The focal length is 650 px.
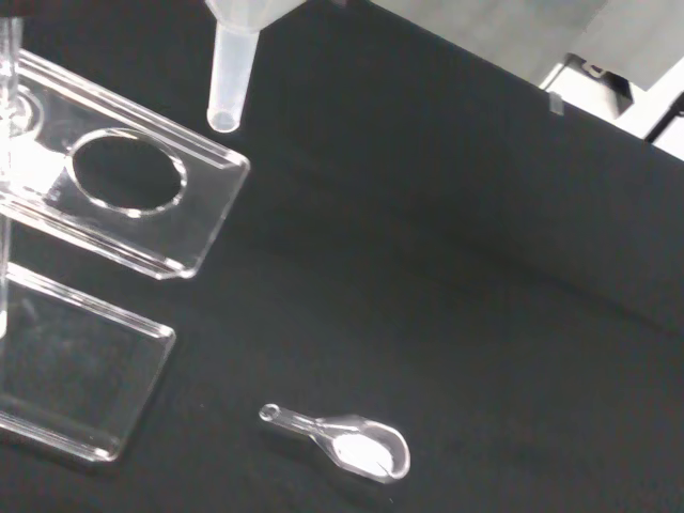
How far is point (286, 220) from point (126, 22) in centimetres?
24.4

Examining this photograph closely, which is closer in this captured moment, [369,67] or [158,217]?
[158,217]

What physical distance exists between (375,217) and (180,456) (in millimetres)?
279

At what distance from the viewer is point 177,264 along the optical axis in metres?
0.473

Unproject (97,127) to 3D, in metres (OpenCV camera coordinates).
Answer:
(-0.191, -0.101, 0.509)

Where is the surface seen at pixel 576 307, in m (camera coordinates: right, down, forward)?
(0.223, 0.048, 0.632)

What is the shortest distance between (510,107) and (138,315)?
0.542 metres

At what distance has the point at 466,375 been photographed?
525 mm

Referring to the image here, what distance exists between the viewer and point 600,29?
5.036 feet

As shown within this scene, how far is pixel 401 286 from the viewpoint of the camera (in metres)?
0.551

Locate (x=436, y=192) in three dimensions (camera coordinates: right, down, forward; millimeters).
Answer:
(91, -64, 645)

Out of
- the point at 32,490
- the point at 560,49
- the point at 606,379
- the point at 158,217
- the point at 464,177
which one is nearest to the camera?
the point at 32,490

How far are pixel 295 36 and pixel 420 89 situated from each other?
5.94 inches

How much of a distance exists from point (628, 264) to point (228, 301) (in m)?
0.458

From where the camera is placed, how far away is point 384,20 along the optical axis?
79.2 centimetres

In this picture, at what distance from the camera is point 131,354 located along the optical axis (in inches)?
16.53

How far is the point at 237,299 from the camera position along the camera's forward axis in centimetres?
47.7

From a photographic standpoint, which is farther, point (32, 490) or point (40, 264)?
point (40, 264)

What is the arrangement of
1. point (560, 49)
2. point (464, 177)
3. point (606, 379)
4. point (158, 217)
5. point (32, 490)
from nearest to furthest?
point (32, 490) < point (158, 217) < point (606, 379) < point (464, 177) < point (560, 49)

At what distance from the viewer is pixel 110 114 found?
522mm

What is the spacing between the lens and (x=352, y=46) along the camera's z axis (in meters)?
0.730

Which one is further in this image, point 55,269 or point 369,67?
point 369,67

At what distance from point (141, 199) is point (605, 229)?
50.3 centimetres
